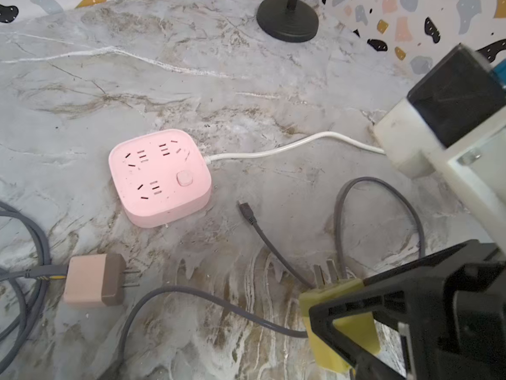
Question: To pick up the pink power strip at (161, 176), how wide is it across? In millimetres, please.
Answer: 98

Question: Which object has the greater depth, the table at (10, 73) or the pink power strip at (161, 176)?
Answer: table

